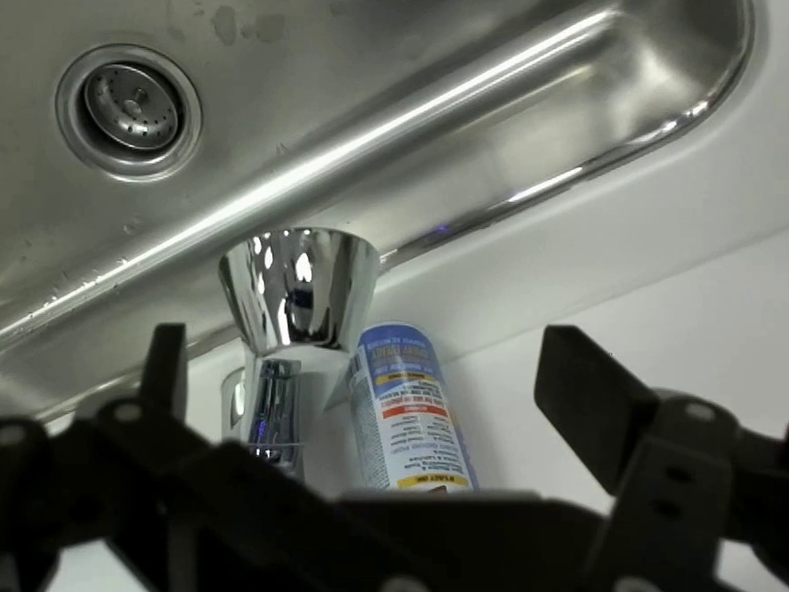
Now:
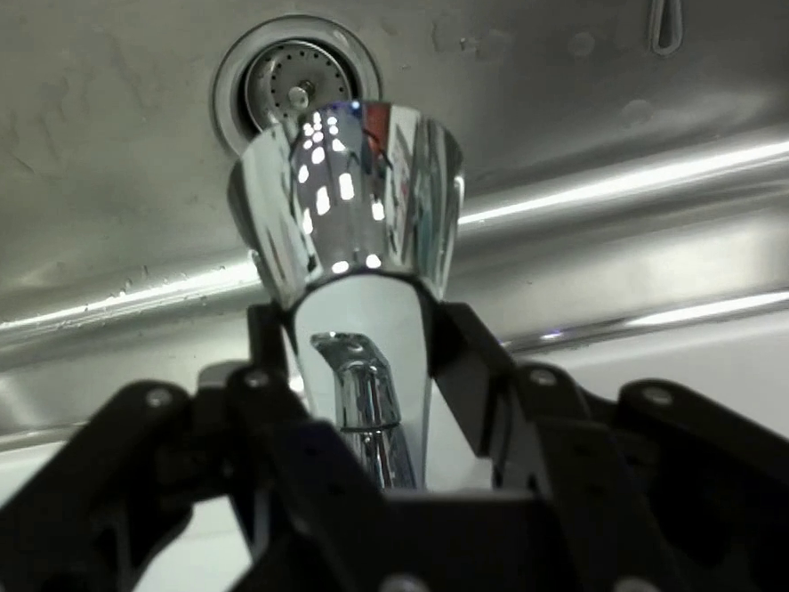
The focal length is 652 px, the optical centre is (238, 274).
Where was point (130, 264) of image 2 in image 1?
[52, 272]
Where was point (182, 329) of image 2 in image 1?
[103, 318]
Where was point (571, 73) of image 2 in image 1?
[346, 29]
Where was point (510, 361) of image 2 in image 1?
on the gripper
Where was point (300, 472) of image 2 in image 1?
on the gripper
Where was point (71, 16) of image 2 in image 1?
out of view
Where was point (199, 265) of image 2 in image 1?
[106, 259]
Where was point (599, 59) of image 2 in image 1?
[364, 11]
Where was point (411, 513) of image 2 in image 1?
on the gripper
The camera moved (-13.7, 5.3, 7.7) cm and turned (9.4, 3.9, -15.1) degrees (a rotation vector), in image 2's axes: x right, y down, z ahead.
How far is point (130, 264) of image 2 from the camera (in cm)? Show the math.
Match in image 1: (52, 272)
Lens distortion: small
With the camera's turn undone = (52, 272) rotated by (-9.4, -3.9, 15.1) degrees = (-5, 324)
Parallax in x = -5 - 130 = -135 px
Pixels from centre = -5 - 238 = -243 px
Depth = (focal length * move right - pixels from centre * move ahead) / parallax = (652 * (-13.7) - (-243) * 7.7) / (-135) = (-8932.4 - (-1871.1)) / (-135) = -7061.3 / (-135) = 52.3 cm
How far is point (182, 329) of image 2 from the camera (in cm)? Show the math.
Match in image 1: (103, 318)
Lens distortion: small
With the camera's turn undone = (103, 318) rotated by (-9.4, -3.9, 15.1) degrees = (32, 384)
Parallax in x = 32 - 182 = -150 px
Pixels from centre = 32 - 238 = -206 px
Depth = (focal length * move right - pixels from centre * move ahead) / parallax = (652 * (-13.7) - (-206) * 7.7) / (-150) = (-8932.4 - (-1586.2)) / (-150) = -7346.2 / (-150) = 49.0 cm
